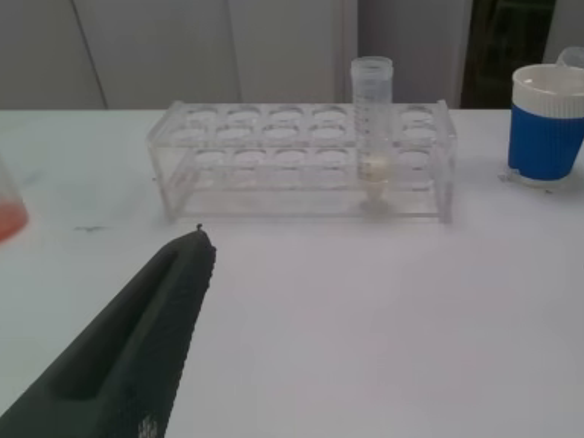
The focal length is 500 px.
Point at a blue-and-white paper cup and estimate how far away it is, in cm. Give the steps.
Position in the image: (557, 92)
Endpoints: (554, 181), (561, 65)
Size in pixels = sqrt((561 - 554)**2 + (181 - 65)**2) = 116 px
Physical size ~ 10.1 cm
Distance = focal length * physical size / size in pixels = 500 * 10.1 / 116 = 43.5 cm
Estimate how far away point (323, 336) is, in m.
0.313
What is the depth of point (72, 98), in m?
1.353
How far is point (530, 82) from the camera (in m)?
0.432
